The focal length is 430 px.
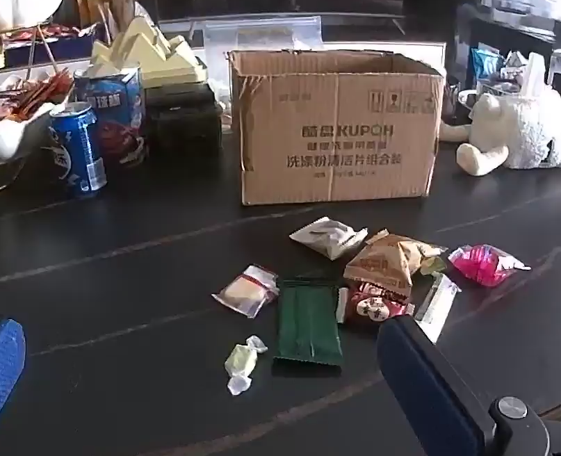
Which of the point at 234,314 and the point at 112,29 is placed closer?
the point at 234,314

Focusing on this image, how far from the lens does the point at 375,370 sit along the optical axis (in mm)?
308

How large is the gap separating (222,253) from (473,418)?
360 mm

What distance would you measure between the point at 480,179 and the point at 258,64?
0.347 m

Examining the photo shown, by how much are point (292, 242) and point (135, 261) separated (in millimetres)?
158

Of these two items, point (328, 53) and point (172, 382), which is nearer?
point (172, 382)

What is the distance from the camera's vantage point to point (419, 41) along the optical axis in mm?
1608

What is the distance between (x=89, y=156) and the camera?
46.8cm

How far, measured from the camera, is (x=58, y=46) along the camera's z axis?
1338 mm

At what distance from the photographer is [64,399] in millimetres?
264

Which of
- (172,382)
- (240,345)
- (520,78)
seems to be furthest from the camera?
(520,78)

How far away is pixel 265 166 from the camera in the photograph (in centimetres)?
45.8

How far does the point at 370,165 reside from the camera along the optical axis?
0.475m

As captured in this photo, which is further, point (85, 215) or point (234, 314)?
point (85, 215)

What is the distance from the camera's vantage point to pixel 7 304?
0.334m

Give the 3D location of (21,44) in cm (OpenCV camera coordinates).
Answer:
(-97.0, -70.4, 130.0)

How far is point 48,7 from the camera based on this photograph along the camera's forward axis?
514mm

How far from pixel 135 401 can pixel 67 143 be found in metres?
0.318

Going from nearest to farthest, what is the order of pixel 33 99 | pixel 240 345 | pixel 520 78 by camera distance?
pixel 240 345
pixel 33 99
pixel 520 78

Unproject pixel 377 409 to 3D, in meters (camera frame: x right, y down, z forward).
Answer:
(0.072, 0.128, 0.279)

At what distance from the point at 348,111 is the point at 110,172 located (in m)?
0.331

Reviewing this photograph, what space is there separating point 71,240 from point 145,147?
20.3 cm

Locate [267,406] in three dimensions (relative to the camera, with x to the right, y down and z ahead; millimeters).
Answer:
(-5, 124, 280)
